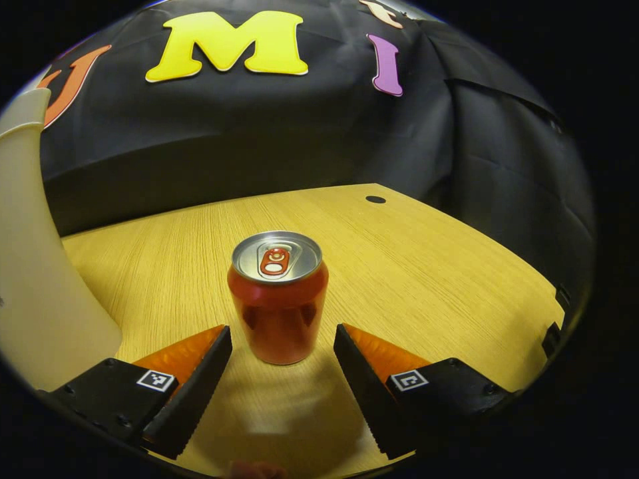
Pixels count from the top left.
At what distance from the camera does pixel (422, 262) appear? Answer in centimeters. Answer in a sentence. The distance between the lens and pixel (422, 262) is 28.1 centimeters.
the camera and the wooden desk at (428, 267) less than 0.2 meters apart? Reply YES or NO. NO
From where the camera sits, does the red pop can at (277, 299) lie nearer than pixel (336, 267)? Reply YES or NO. YES
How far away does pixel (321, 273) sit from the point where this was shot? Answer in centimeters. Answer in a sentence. Looking through the camera, pixel (321, 273) is about 11.4 centimeters away.
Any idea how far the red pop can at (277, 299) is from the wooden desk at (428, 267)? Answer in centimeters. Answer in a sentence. The Euclidean distance from the red pop can at (277, 299) to the wooden desk at (428, 267) measures 24.9 centimeters.
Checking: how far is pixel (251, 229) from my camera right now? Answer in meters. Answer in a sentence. Pixel (251, 229) appears at a camera distance of 0.333 meters.
